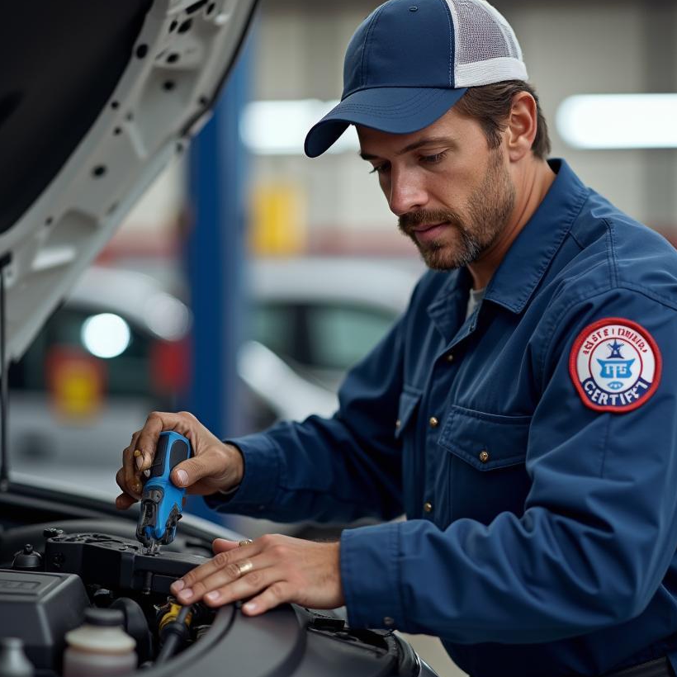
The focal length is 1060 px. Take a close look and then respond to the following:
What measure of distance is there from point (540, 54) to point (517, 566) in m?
9.21

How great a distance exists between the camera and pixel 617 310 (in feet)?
4.21

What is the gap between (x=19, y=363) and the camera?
511cm

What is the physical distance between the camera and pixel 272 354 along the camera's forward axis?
515 cm

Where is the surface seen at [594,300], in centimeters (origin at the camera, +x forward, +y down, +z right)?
(131, -5, 32)

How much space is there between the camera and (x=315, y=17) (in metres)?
10.1

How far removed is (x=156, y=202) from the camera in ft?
33.3

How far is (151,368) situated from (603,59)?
6.33 meters

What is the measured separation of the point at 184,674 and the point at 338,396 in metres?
0.86

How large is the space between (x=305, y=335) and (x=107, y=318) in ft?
3.81

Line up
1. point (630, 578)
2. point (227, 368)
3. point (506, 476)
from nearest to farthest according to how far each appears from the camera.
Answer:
1. point (630, 578)
2. point (506, 476)
3. point (227, 368)

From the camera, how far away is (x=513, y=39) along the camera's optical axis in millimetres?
1578

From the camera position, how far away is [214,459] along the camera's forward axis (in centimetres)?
169

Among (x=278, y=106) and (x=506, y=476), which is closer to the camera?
(x=506, y=476)

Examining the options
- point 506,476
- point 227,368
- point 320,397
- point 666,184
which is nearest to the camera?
point 506,476

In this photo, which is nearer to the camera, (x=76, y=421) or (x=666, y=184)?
(x=76, y=421)

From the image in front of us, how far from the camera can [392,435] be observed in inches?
74.5

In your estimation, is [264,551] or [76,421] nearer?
[264,551]

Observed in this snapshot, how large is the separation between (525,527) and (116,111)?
3.55ft

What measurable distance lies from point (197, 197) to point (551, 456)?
3049 mm

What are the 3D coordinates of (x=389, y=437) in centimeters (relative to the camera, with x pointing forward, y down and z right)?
(190, 18, 9)

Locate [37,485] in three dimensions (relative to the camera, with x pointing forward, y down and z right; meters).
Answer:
(2.06, 0.29, -0.59)

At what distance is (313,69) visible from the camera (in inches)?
400
